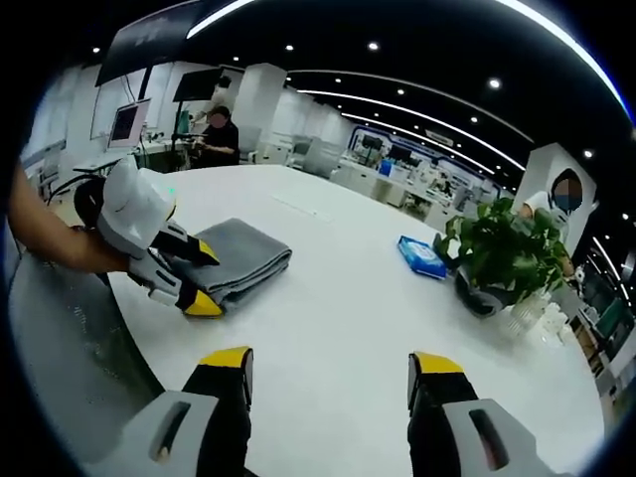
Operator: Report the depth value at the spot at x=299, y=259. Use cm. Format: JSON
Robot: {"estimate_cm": 42.3}
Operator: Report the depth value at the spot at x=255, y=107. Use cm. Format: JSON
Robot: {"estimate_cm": 384.2}
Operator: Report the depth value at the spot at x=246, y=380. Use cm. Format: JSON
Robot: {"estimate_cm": 8.2}
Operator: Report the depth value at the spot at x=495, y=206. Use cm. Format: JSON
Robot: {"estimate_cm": 40.8}
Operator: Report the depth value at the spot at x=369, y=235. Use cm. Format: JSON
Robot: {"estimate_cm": 64.4}
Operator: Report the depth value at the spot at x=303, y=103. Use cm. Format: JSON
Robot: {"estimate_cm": 480.4}
